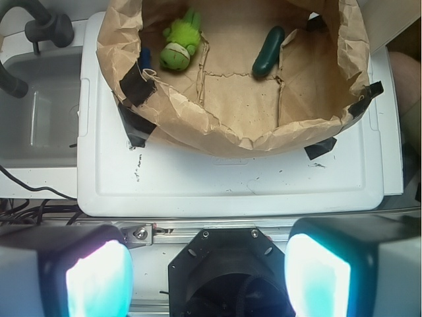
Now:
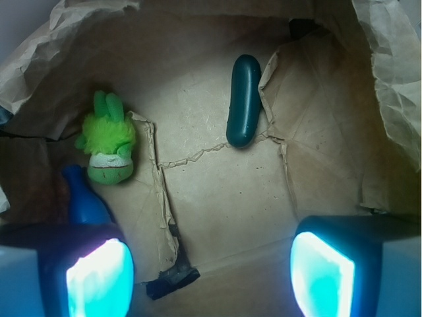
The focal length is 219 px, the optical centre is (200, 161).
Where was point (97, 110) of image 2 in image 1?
[185, 18]
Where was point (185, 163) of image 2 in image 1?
[220, 76]
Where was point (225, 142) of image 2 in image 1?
[249, 72]
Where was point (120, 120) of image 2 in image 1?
[197, 29]
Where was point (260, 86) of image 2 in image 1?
[282, 44]
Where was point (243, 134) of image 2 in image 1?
[263, 67]
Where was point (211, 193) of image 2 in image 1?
[230, 99]
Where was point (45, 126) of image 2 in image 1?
[147, 13]
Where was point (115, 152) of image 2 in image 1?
[185, 47]
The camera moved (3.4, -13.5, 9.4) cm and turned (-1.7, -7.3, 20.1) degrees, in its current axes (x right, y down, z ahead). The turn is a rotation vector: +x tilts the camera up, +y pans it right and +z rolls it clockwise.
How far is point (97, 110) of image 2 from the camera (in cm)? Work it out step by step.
In image 1: (185, 18)
Lens distortion: too large to triangulate
Estimated depth ≈ 16.7 cm
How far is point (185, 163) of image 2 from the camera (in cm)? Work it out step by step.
In image 1: (220, 76)
Lens distortion: small
With the camera's turn undone = (220, 76) rotated by (1.7, 7.3, -20.1) degrees = (216, 61)
Disparity in y = 61 − 163 = -102 px
Pixels from centre = 61 − 161 = -100 px
Depth = (focal length × move down − pixels from centre × move ahead) / disparity = (219 × (-13.5) − (-100) × 9.4) / (-102) = (-2956.5 − (-940)) / (-102) = -2016.5 / (-102) = 19.8 cm
